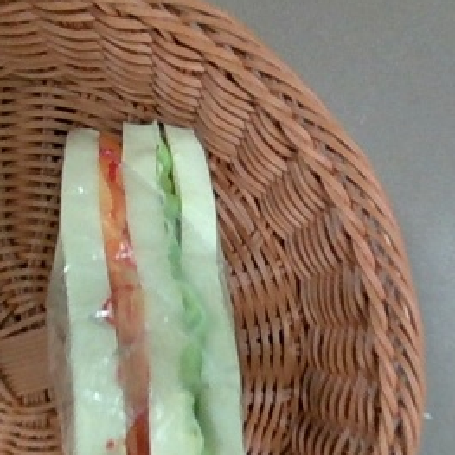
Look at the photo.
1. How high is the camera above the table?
279 millimetres.
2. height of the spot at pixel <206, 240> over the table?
72 millimetres.
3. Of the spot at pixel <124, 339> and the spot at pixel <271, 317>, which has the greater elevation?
The spot at pixel <124, 339>.
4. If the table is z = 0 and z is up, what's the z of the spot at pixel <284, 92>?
55 millimetres.
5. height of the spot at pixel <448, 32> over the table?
0 millimetres.
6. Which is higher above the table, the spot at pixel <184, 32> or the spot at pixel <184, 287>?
The spot at pixel <184, 287>.
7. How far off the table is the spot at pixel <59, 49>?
31 millimetres.
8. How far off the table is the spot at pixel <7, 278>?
19 millimetres.
